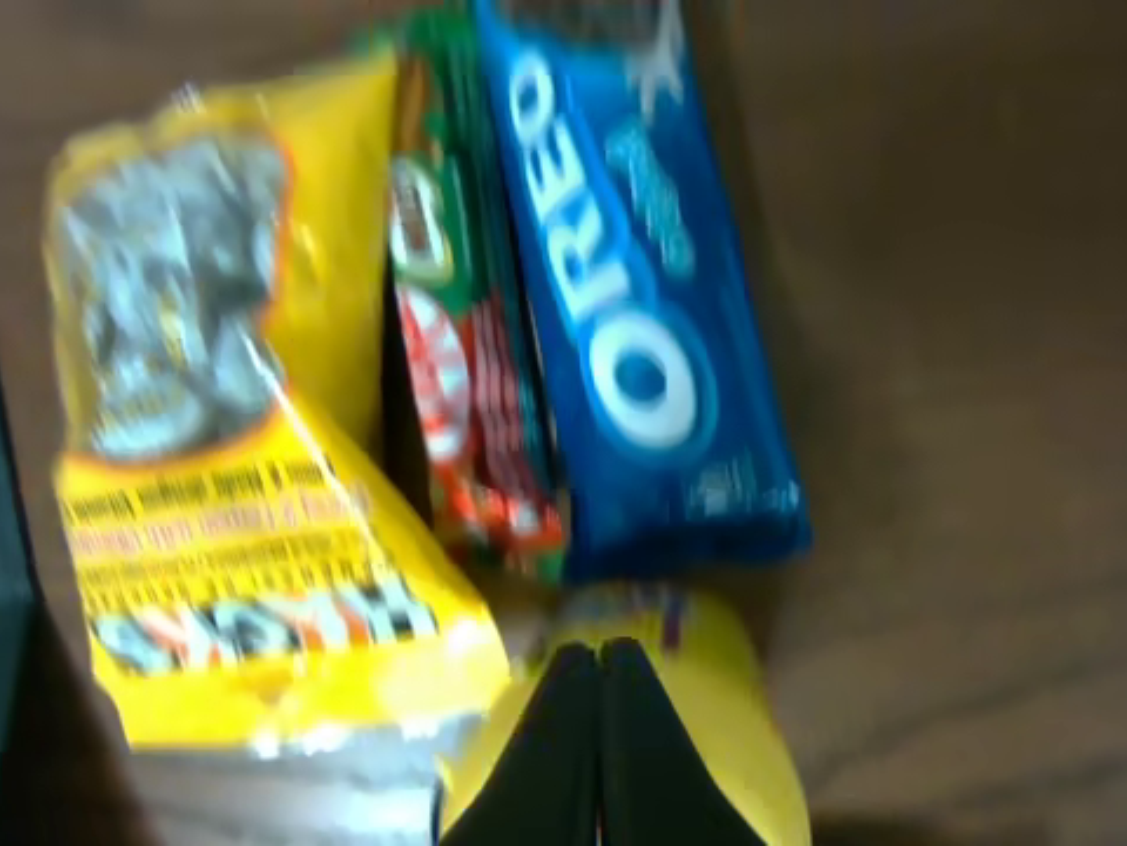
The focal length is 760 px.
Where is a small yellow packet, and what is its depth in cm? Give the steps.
Position in the image: (289, 619)
Edge pixels: (193, 98), (312, 745)
Size in the image = sqrt((312 - 193)^2 + (745 - 98)^2) = 658 px
Actual size: about 15.7 cm
Distance from the camera = focal length * actual size / size in the image = 760 * 15.7 / 658 = 18.1 cm
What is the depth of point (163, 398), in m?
0.171
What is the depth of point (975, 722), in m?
0.187
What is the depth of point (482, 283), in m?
0.177
